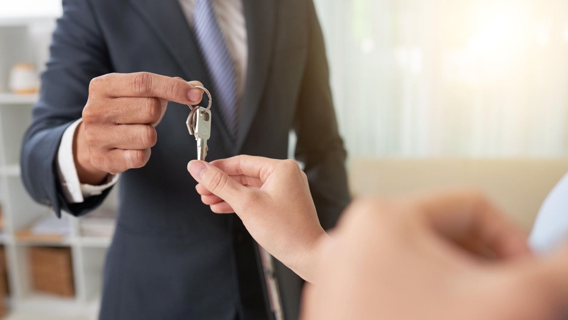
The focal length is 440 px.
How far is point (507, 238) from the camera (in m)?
0.167
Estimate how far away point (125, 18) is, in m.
0.478
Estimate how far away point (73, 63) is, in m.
0.503
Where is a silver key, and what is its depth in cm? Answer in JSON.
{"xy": [200, 126], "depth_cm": 39.6}
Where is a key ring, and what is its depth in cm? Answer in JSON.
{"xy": [196, 108], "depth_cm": 38.9}
